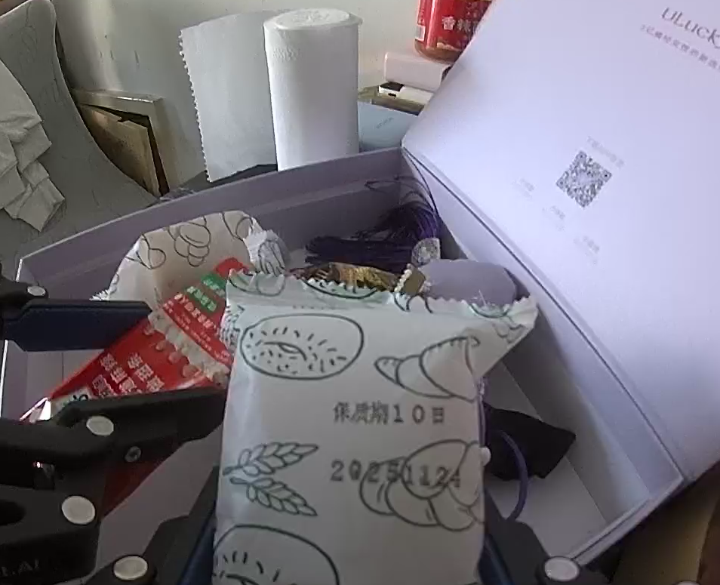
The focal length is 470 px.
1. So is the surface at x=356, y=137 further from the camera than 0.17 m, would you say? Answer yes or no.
yes
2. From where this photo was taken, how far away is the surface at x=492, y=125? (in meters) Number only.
0.212
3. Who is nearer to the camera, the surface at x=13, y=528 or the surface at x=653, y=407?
surface at x=13, y=528
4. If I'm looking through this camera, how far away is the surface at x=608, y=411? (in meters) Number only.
0.154
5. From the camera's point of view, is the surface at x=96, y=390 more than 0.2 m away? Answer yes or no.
no
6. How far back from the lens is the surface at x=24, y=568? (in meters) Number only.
0.058
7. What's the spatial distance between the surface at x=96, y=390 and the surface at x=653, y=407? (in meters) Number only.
0.196
